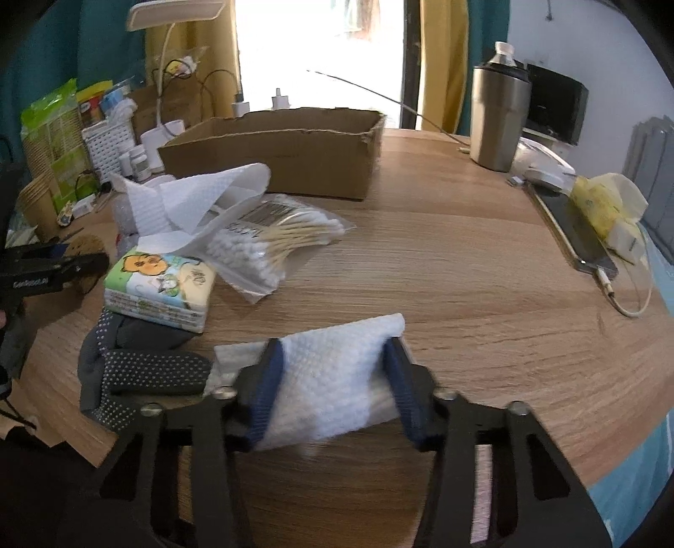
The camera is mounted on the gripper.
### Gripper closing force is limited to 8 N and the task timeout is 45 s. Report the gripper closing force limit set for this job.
8 N

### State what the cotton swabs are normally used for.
Cotton swabs are normally used for cleaning small areas or applying liquids and ointments.

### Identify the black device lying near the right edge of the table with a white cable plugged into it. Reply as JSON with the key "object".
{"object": "smartphone"}

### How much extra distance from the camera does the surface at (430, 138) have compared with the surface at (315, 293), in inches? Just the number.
9.9

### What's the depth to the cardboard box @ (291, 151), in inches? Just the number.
8.2

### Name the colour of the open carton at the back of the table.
Brown

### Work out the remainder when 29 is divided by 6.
The remainder when 29 is divided by 6 is 5.

